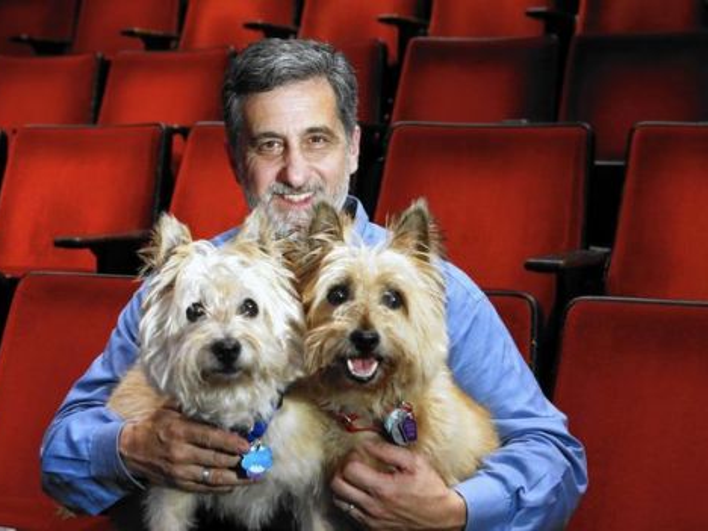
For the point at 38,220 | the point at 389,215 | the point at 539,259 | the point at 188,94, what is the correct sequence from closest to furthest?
1. the point at 539,259
2. the point at 389,215
3. the point at 38,220
4. the point at 188,94

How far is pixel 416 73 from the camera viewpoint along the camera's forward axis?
2.54 meters

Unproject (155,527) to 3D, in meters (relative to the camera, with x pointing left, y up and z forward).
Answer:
(0.19, -0.25, 1.00)

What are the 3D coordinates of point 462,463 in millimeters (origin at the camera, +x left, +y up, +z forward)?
(-102, -188, 1018)

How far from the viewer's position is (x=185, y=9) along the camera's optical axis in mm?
3598

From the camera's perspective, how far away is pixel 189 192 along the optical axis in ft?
7.10

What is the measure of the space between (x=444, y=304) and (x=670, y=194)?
82cm

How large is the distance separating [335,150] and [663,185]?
712 millimetres

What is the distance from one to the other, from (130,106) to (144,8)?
0.76m

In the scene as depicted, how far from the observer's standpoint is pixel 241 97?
128 centimetres

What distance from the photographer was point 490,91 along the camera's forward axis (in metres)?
2.44

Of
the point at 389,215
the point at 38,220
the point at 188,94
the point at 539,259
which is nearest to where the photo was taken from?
the point at 539,259

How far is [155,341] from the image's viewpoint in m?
1.01

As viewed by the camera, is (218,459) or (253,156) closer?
(218,459)

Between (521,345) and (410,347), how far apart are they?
36 cm

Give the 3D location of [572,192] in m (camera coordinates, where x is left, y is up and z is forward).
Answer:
(-0.36, 0.12, 1.80)

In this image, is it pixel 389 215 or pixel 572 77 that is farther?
pixel 572 77

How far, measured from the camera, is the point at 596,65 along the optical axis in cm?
237

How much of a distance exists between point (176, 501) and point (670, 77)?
1625mm

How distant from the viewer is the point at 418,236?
103cm

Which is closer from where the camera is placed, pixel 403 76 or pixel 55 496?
pixel 55 496

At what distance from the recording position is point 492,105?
2438mm

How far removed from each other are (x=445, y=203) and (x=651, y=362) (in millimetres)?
723
